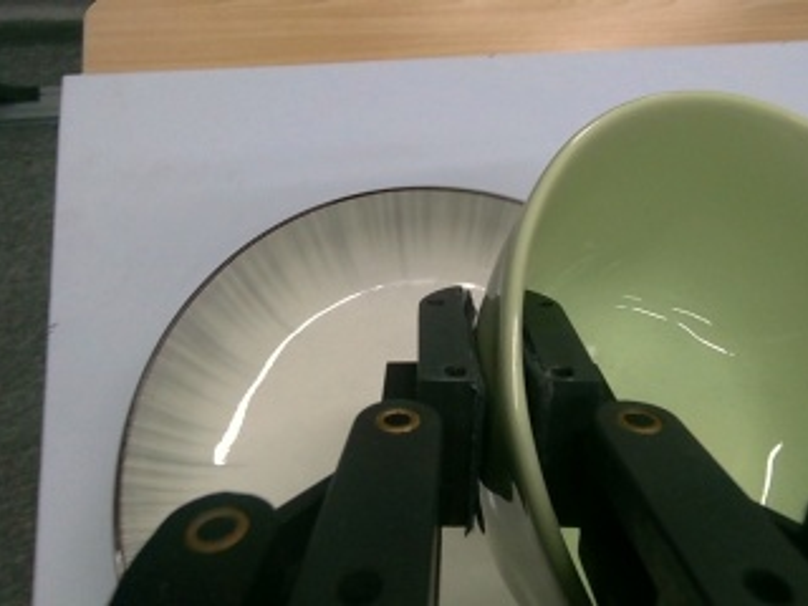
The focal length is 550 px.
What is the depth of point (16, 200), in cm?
88.7
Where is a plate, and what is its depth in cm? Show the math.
Position in the image: (263, 374)
Opposite edges: (117, 559), (421, 188)
Apparent size = sqrt((421 - 117)^2 + (559 - 188)^2) = 480 px
True size ≈ 14.1 cm
Distance from the camera = focal length * true size / apparent size = 550 * 14.1 / 480 = 16.2 cm
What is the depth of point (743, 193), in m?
0.112
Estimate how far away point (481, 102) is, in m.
0.270
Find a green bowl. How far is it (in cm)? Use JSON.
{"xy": [746, 263], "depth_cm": 12.5}
